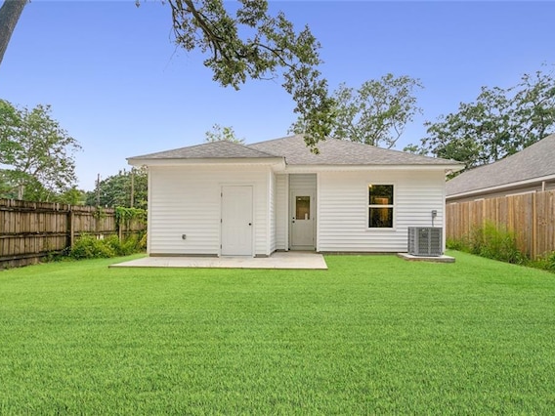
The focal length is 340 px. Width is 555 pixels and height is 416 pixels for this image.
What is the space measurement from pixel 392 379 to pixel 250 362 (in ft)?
3.37

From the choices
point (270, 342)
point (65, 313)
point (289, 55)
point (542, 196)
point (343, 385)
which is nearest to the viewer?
point (343, 385)

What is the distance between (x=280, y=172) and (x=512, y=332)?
7.99m

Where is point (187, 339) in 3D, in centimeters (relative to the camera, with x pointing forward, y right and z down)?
(308, -81, 118)

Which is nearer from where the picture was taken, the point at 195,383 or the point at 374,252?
the point at 195,383

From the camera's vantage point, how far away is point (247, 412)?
1.91m

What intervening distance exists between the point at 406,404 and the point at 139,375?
1.77 meters

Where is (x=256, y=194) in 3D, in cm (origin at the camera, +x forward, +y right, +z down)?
(900, -55, -35)

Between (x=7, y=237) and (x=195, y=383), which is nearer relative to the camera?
(x=195, y=383)

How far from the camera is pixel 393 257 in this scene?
928 centimetres

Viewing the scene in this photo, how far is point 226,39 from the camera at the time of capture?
5.18m

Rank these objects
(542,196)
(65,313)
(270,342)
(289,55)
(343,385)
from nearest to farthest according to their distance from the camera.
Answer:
(343,385), (270,342), (65,313), (289,55), (542,196)

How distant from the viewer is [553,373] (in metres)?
2.31

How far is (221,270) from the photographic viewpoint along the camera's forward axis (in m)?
7.14

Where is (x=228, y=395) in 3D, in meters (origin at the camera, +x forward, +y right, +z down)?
(2.11, -0.30, 1.16)

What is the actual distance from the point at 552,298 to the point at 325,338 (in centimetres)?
359

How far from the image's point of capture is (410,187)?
9959mm

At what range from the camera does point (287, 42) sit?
522 centimetres

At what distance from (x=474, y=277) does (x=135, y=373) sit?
5.84 m

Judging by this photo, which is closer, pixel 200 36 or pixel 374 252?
pixel 200 36

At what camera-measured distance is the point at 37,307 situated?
4.23m

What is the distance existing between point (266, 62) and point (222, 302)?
146 inches

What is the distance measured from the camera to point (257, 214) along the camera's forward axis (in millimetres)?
9009
